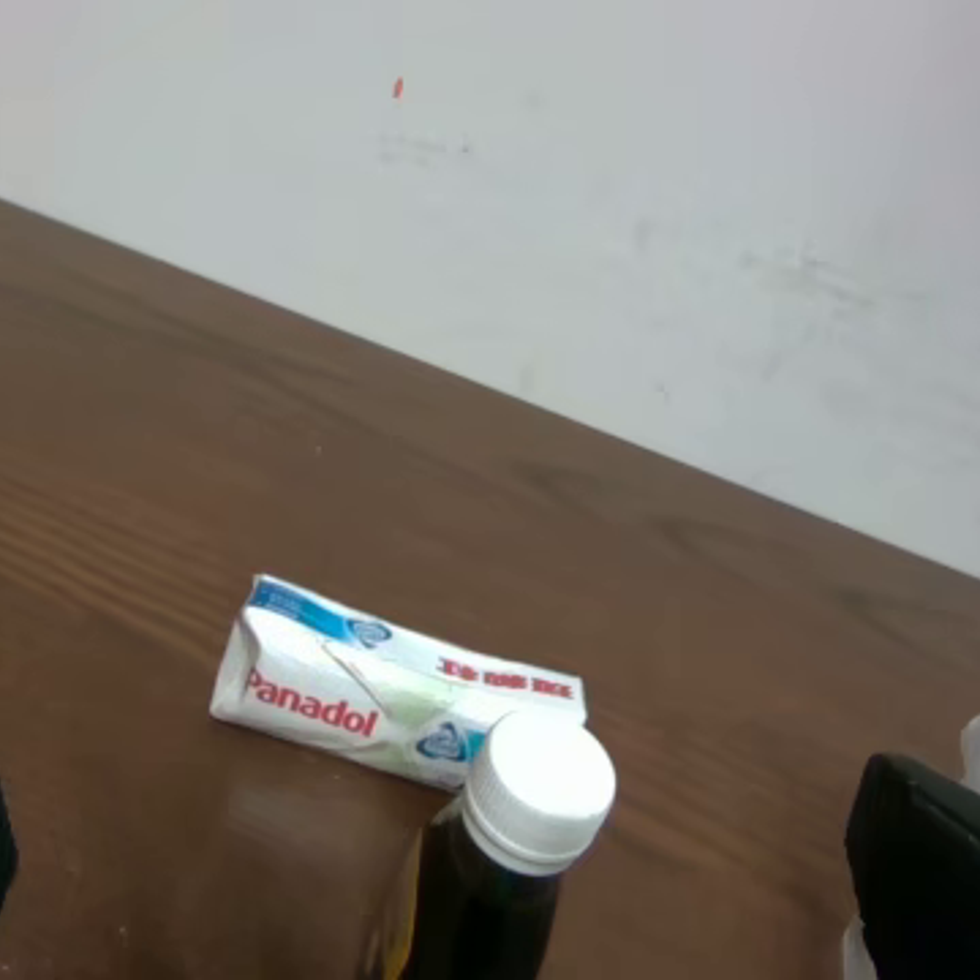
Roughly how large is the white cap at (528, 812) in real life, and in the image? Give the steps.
True size: about 3.4 cm
Edges: (503, 863), (574, 722)
Apparent size = sqrt((574 - 503)^2 + (863 - 722)^2) = 158 px
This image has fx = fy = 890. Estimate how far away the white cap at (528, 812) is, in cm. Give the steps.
Depth = focal length * true size / apparent size = 890 * 3.4 / 158 = 19.2 cm
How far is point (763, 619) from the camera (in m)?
0.479
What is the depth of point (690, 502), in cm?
57.5
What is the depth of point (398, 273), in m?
0.618
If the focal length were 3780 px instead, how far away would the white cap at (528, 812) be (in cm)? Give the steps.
Depth = focal length * true size / apparent size = 3780 * 3.4 / 158 = 81.3 cm
